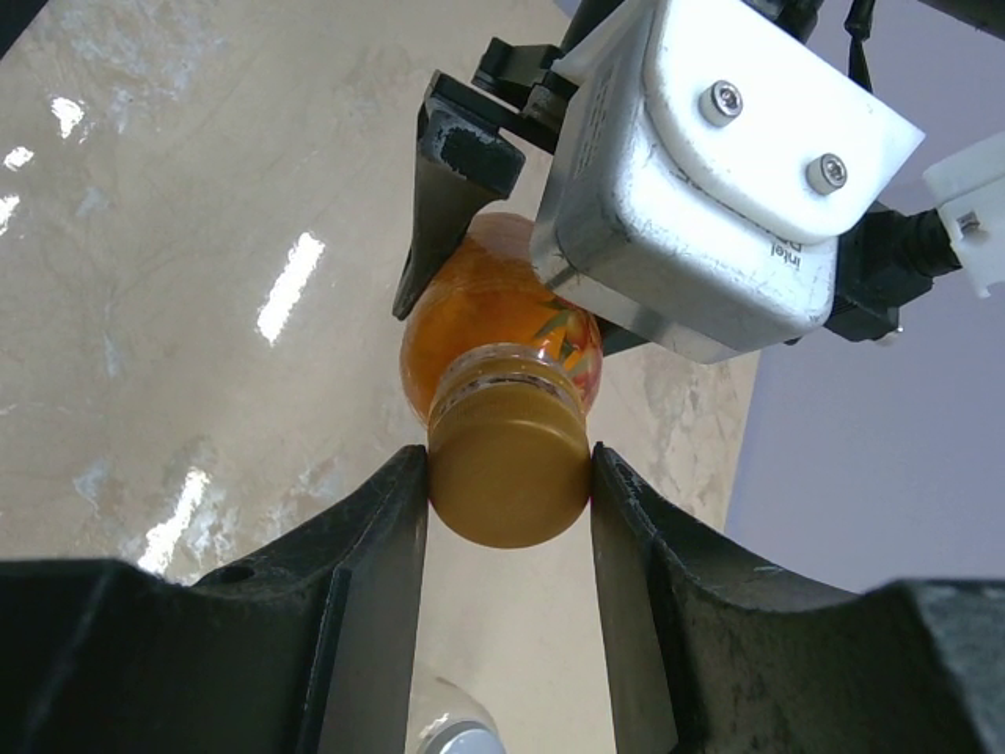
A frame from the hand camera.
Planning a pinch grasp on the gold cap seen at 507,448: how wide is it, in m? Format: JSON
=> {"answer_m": 0.04}
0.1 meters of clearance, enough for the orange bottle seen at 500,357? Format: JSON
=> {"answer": true}
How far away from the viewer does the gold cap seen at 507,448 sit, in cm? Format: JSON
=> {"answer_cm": 14}
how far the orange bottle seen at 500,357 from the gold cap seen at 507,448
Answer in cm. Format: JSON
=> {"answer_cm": 3}
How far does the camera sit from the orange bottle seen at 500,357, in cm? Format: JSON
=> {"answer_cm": 16}
